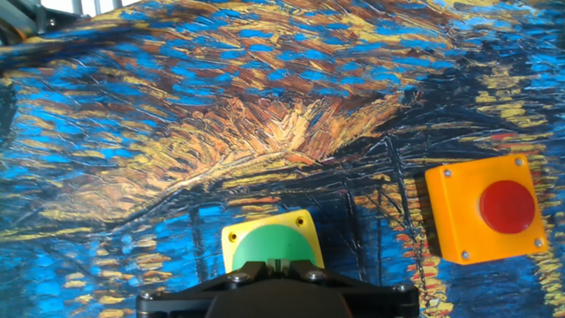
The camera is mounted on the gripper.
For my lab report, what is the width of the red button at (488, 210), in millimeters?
40

